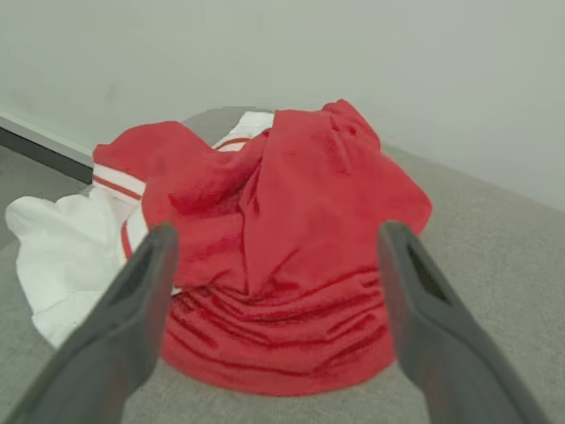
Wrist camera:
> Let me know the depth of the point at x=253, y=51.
roughly 0.584 metres
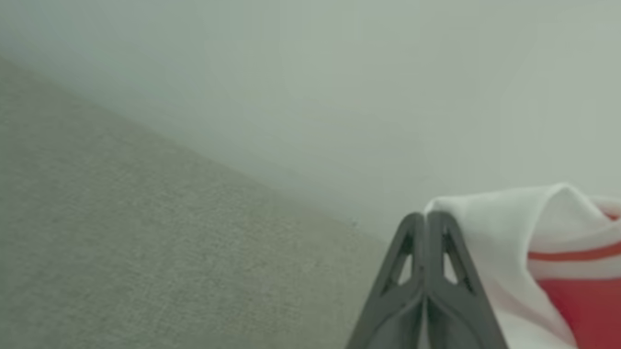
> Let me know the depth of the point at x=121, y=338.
roughly 0.181 metres
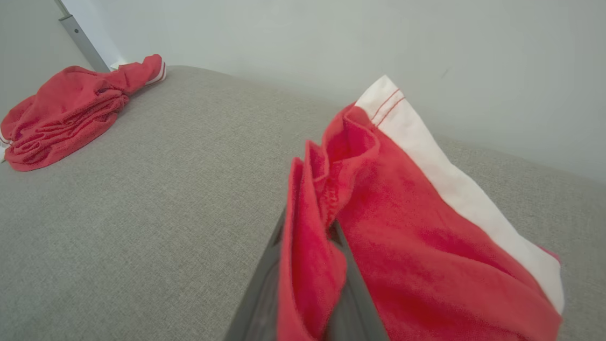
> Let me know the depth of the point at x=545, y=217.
roughly 0.185 metres
